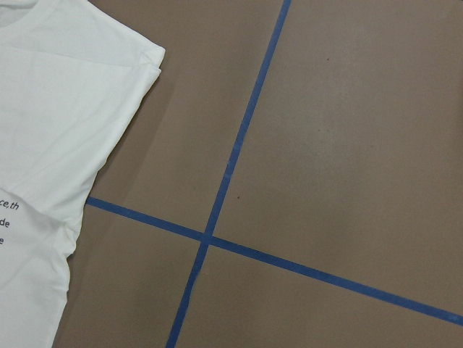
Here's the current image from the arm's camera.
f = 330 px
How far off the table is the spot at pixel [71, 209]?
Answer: 0.018 m
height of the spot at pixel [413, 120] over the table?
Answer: 0.000 m
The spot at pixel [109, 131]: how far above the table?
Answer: 0.018 m
